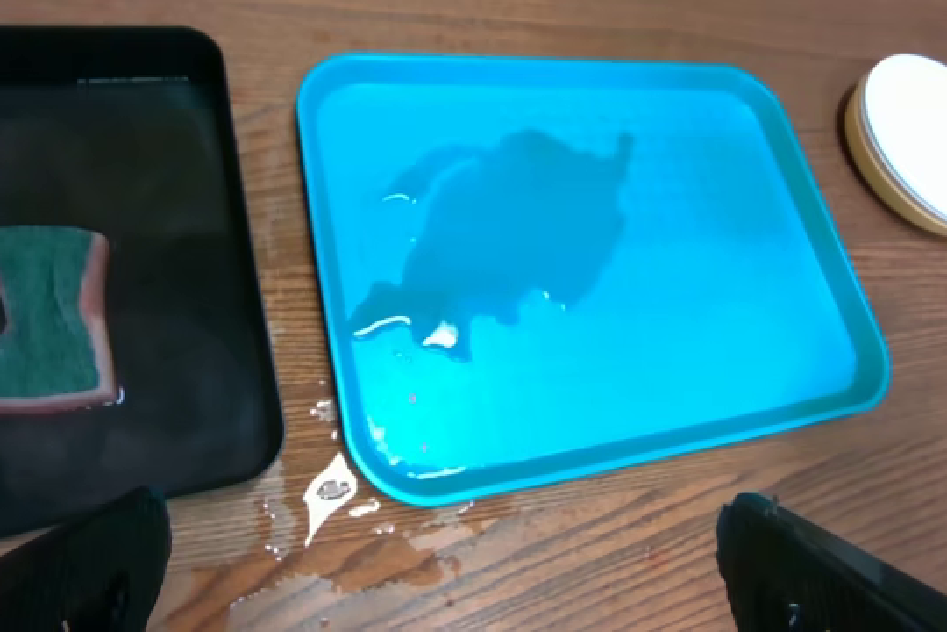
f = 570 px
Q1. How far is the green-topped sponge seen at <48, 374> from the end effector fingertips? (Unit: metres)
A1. 0.260 metres.

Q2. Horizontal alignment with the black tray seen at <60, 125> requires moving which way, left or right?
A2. Left.

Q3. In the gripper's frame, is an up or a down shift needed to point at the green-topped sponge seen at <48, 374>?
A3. Down.

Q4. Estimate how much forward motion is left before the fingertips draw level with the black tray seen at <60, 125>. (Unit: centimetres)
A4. 28.2 centimetres.

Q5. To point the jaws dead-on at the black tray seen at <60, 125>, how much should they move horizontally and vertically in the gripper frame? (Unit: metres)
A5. Left 0.231 metres, up 0.027 metres.

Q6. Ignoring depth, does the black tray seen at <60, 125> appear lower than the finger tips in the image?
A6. No.

